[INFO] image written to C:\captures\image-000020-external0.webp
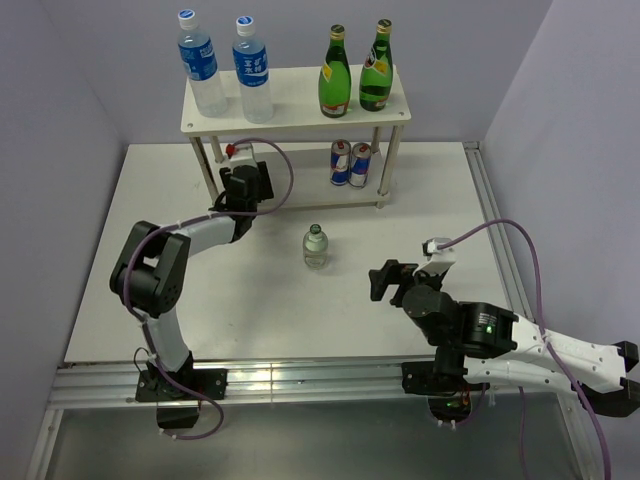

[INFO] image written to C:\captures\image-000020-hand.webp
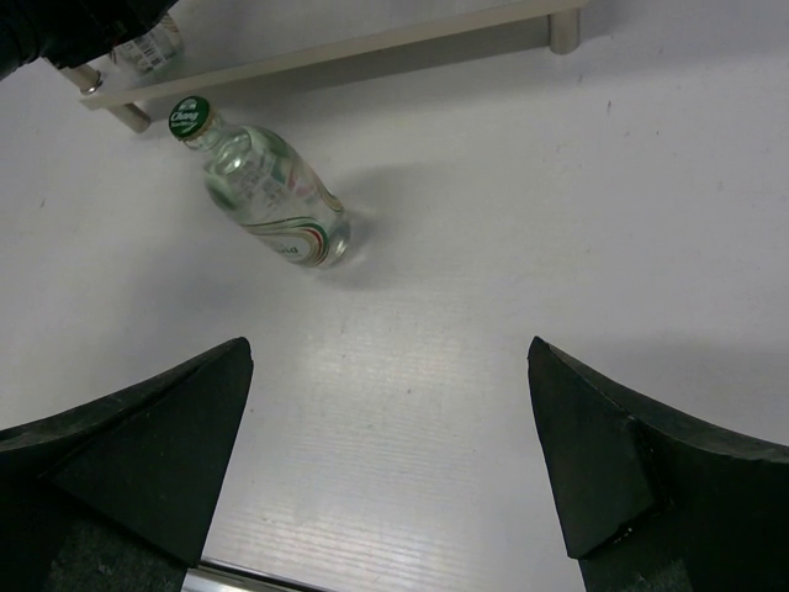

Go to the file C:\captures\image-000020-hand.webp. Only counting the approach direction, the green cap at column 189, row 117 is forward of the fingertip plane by 162 millimeters.
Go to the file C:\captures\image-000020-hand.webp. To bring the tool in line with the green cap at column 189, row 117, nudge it left.
